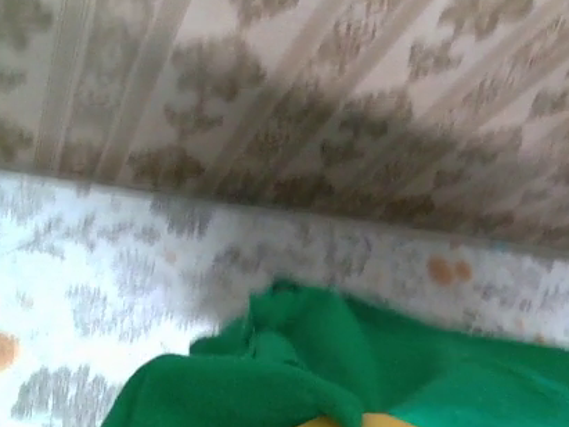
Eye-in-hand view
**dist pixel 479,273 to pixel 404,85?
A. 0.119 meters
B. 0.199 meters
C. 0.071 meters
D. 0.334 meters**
D

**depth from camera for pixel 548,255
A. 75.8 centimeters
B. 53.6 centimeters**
A

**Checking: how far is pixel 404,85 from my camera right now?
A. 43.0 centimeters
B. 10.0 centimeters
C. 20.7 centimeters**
A

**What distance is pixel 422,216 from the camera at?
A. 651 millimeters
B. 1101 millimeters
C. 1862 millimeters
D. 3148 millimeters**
A

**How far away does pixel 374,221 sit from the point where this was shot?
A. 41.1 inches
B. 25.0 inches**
B

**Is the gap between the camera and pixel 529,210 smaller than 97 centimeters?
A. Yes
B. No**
A

